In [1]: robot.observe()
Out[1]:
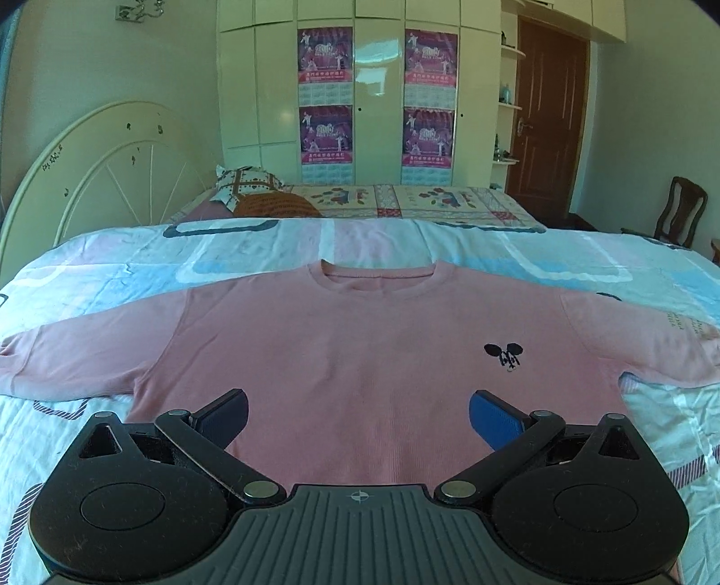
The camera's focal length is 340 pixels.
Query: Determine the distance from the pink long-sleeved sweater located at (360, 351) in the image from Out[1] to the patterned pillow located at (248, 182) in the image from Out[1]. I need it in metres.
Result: 1.56
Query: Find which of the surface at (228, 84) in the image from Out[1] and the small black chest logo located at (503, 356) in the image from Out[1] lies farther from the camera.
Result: surface at (228, 84) in the image from Out[1]
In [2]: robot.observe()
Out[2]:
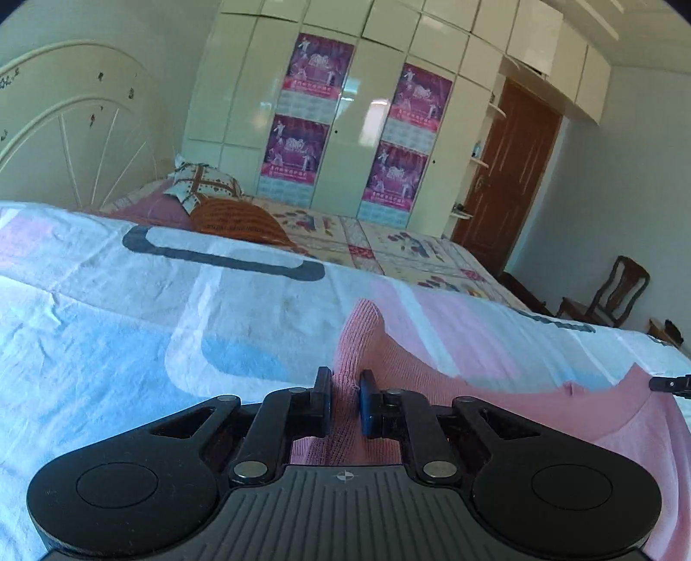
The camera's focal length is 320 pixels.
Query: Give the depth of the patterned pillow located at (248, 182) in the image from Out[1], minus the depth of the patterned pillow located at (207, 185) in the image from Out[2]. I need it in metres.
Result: 0.34
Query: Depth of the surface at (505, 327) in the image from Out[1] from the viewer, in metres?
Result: 0.37
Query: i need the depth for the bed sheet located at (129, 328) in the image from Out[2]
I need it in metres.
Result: 0.21
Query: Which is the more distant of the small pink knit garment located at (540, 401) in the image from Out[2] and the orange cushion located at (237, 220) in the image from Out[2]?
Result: orange cushion
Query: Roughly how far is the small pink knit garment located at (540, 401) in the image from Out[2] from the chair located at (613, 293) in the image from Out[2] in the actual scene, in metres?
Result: 2.65
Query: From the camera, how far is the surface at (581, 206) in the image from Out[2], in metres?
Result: 2.45
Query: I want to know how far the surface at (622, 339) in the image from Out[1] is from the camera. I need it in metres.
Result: 0.35
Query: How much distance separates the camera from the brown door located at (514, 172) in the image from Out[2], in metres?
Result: 2.82
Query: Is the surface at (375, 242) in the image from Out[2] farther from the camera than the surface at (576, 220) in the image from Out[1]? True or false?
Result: False
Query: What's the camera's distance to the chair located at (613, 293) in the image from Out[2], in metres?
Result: 1.99
